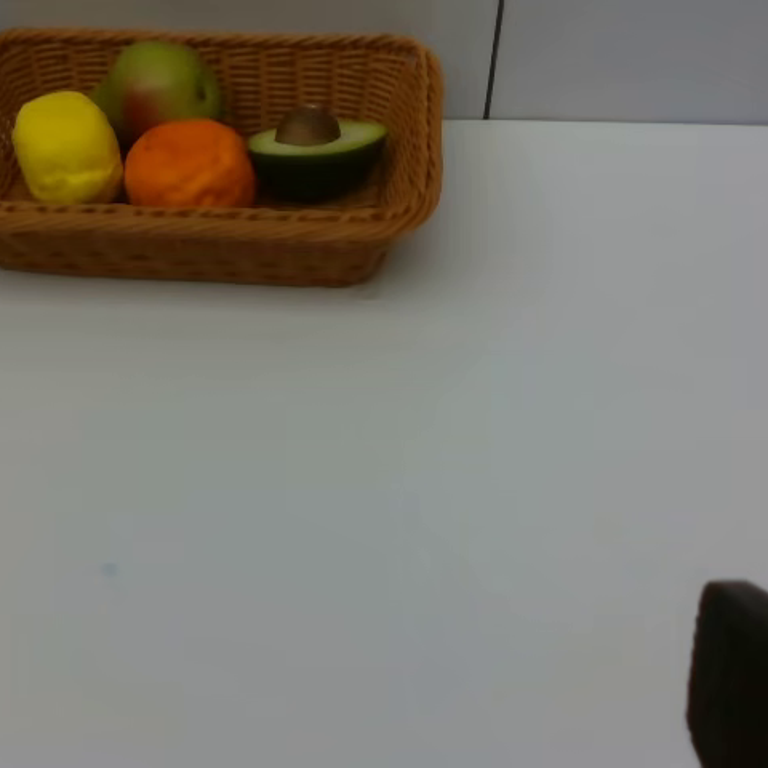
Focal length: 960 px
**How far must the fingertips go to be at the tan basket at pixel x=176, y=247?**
43.0 cm.

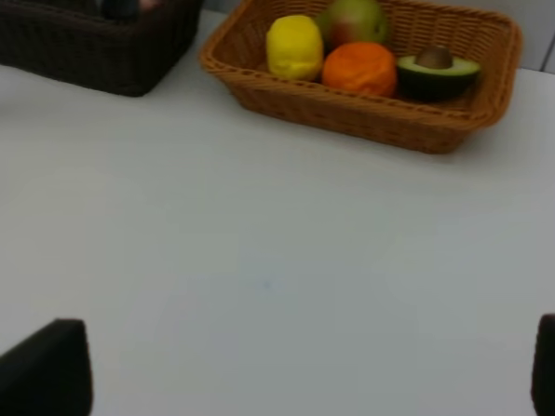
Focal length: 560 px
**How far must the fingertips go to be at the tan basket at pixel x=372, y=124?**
43.2 cm.

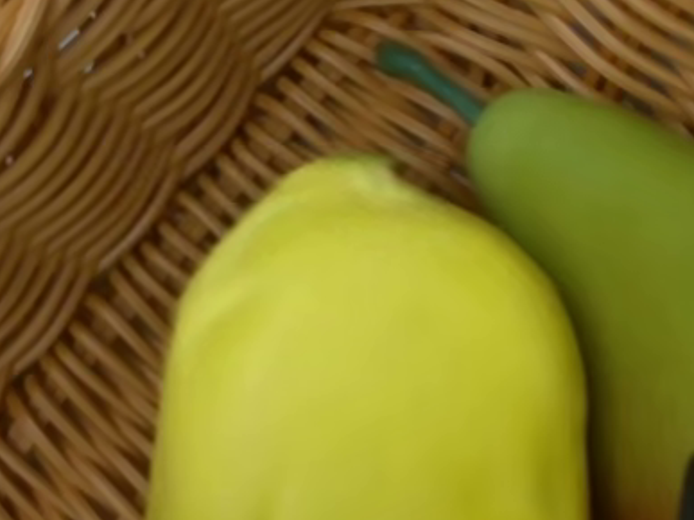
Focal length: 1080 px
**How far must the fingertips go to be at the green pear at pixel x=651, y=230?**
6.5 cm.

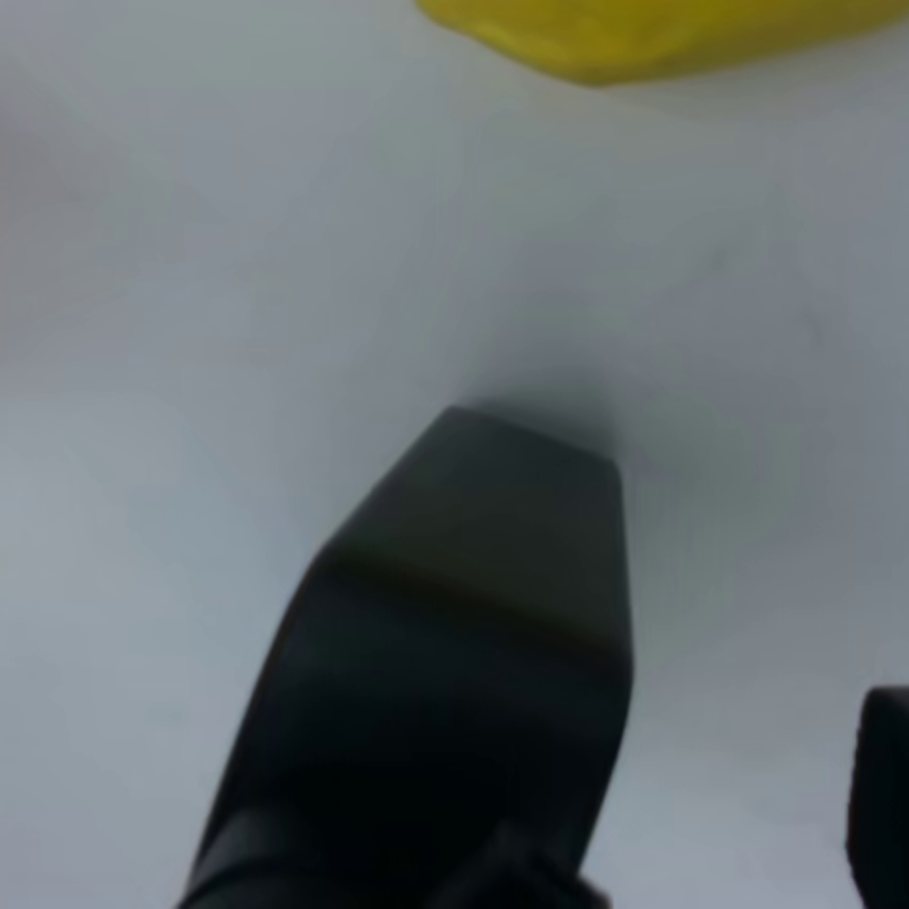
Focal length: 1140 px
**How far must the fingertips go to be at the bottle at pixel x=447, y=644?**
1.7 cm.

